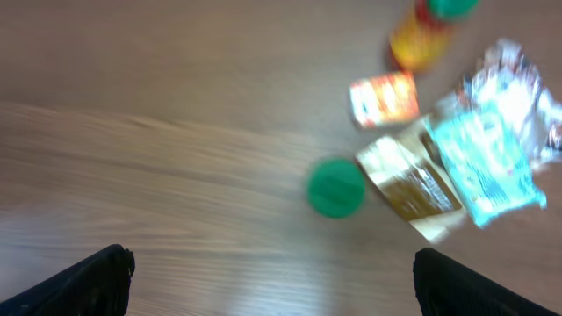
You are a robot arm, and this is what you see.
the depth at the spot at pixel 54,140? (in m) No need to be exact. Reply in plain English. In this image, the depth of the spot at pixel 54,140 is roughly 0.50 m.
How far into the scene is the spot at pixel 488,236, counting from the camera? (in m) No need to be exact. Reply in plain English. The scene depth at the spot at pixel 488,236 is 0.36 m.
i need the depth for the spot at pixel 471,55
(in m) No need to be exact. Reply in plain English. The distance between the camera and the spot at pixel 471,55 comes out to 0.37 m.
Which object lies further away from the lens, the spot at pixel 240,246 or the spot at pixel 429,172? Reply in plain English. In this photo, of the spot at pixel 240,246 and the spot at pixel 429,172, the more distant one is the spot at pixel 240,246.
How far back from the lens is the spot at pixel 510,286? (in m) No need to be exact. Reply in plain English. The z-distance from the camera to the spot at pixel 510,286 is 0.35 m.
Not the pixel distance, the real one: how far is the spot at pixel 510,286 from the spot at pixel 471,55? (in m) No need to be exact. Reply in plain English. From the spot at pixel 510,286 to the spot at pixel 471,55 it is 0.30 m.
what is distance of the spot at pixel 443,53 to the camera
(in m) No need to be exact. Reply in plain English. The range from the camera to the spot at pixel 443,53 is 0.37 m.
